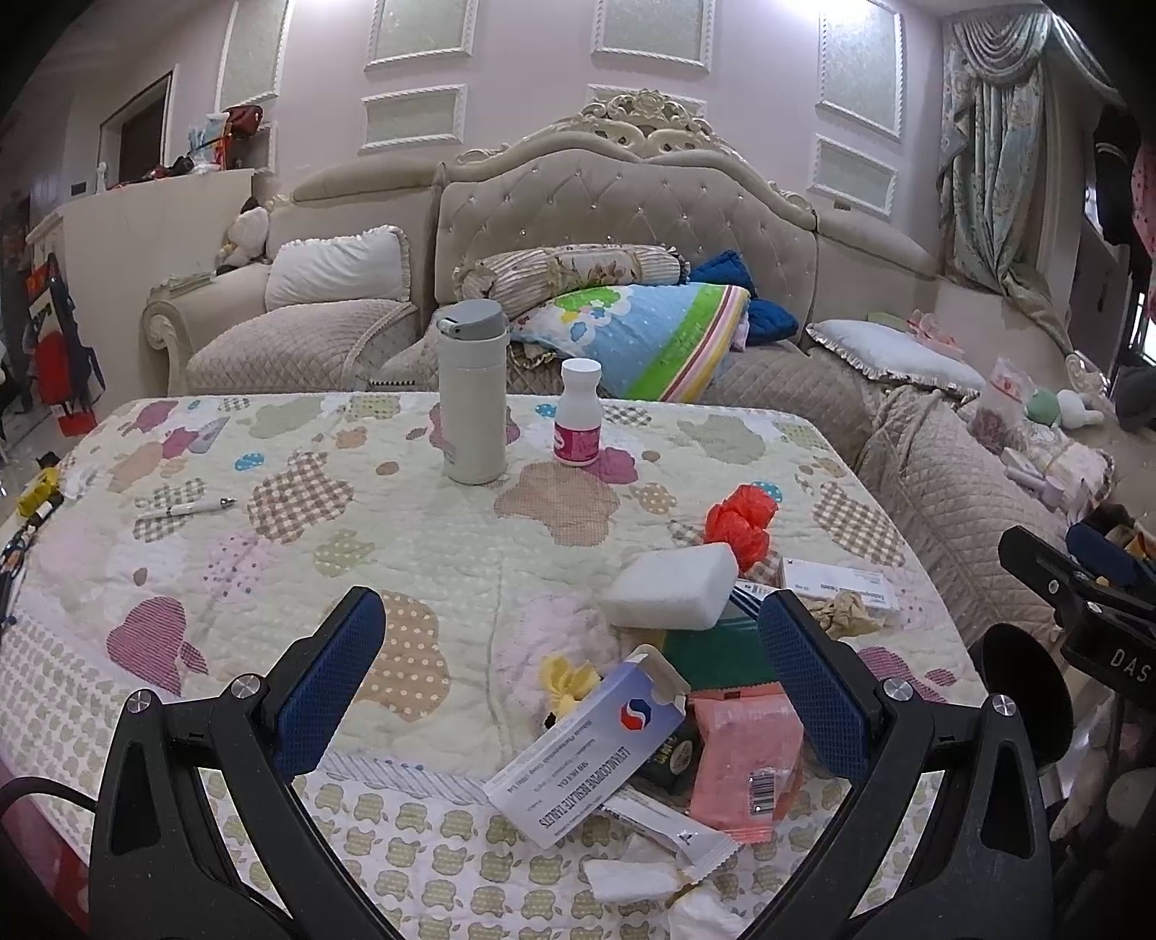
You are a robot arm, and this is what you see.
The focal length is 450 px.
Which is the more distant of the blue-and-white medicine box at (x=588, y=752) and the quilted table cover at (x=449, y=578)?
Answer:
the quilted table cover
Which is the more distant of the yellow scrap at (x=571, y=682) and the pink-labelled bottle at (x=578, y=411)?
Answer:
the pink-labelled bottle
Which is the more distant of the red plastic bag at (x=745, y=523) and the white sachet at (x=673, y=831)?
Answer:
the red plastic bag
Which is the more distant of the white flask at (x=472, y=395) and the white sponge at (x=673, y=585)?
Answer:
the white flask
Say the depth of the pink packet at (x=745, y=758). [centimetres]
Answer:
around 19 cm
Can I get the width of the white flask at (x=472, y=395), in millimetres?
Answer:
around 60 mm
